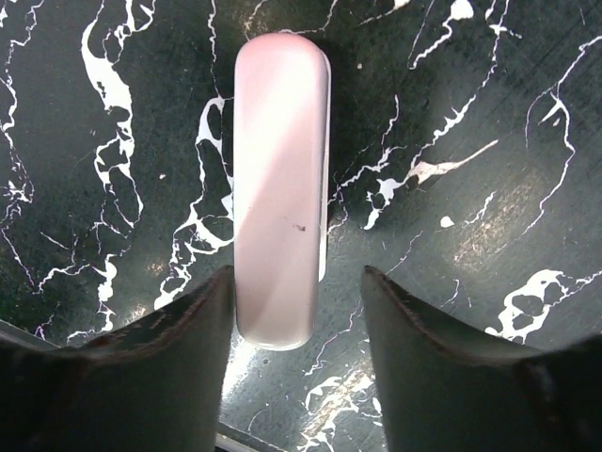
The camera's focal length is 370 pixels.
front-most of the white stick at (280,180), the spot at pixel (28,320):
white stick at (280,180)
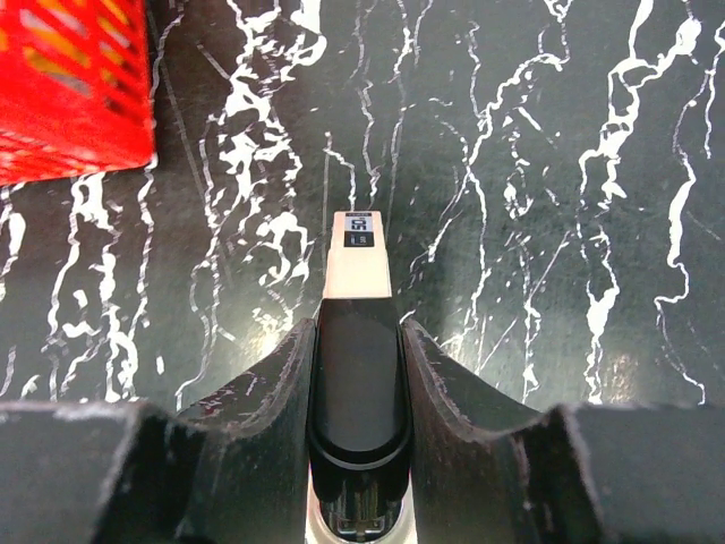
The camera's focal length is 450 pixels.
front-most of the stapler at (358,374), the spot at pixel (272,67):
stapler at (358,374)
